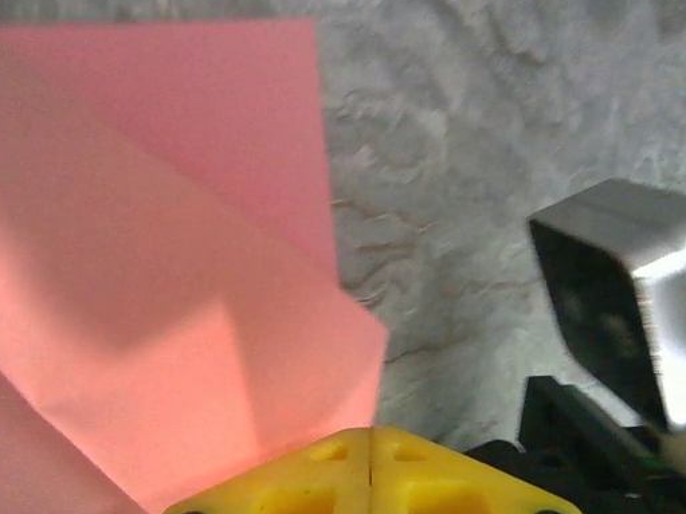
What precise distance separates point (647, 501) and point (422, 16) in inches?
4.70

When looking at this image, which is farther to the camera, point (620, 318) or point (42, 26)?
point (620, 318)

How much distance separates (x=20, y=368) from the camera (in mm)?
71

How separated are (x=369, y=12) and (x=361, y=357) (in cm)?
7.6

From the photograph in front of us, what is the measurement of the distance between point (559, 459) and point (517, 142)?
0.313ft

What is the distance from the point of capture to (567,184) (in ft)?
0.666

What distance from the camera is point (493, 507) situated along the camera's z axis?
6.4 cm

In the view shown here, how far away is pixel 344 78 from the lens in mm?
108

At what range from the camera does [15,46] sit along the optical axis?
0.067 m

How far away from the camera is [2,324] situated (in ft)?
0.227

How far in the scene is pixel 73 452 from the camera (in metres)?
0.079

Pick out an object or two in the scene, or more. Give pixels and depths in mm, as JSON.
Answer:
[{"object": "paper", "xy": [125, 273], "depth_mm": 80}]

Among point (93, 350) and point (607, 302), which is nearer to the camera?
point (93, 350)

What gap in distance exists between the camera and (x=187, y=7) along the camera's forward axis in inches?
3.23

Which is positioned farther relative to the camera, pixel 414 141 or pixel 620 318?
pixel 414 141

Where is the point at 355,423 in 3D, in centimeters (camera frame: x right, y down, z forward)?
(0.3, 3.9, 12.4)

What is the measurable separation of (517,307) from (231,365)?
0.124 m

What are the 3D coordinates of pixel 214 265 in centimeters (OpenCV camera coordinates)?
(-2.2, 0.1, 9.0)
